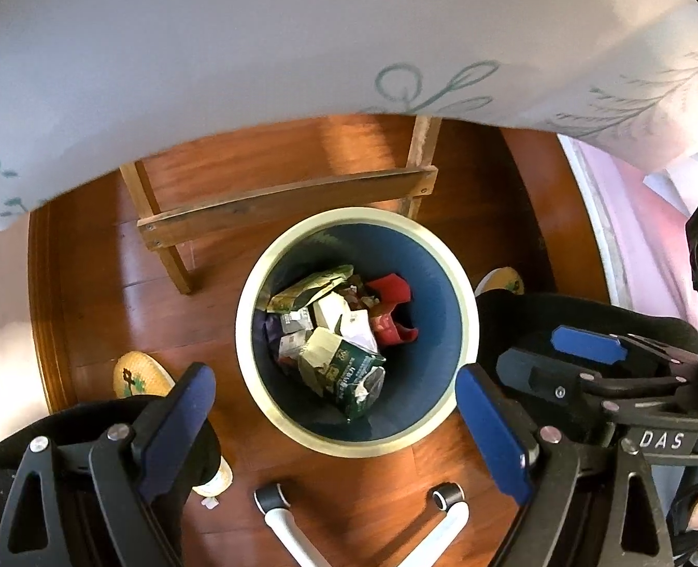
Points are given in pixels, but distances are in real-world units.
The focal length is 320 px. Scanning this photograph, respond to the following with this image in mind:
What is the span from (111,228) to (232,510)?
0.558m

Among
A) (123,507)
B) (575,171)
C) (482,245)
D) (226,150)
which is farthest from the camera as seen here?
(482,245)

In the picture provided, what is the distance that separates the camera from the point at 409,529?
50.5 centimetres

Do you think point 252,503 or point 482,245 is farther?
point 482,245

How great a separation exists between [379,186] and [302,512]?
0.566 m

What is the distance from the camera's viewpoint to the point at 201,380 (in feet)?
0.342

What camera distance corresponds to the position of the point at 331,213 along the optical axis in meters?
0.296

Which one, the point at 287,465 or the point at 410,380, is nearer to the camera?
the point at 410,380

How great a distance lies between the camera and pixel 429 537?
43.8 centimetres

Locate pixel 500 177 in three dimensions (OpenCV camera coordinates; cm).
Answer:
(36.7, -25.1, 67.9)

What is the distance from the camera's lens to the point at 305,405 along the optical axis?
1.192ft

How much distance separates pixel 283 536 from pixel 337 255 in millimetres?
436

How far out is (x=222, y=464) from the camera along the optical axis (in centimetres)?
40.6

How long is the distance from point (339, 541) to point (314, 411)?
37.2 centimetres

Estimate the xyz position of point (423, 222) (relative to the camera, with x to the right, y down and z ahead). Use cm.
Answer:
(14.5, -11.9, 60.6)

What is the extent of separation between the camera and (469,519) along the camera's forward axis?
536 mm

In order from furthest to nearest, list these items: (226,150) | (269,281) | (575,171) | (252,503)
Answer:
(226,150) > (252,503) > (575,171) > (269,281)

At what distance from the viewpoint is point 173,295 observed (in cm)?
47.4

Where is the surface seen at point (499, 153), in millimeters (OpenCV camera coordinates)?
(383, -325, 693)

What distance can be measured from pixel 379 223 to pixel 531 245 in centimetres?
54.1

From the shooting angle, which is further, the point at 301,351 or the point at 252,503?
the point at 252,503

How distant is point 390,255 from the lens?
1.255 feet

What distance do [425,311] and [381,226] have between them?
0.141m
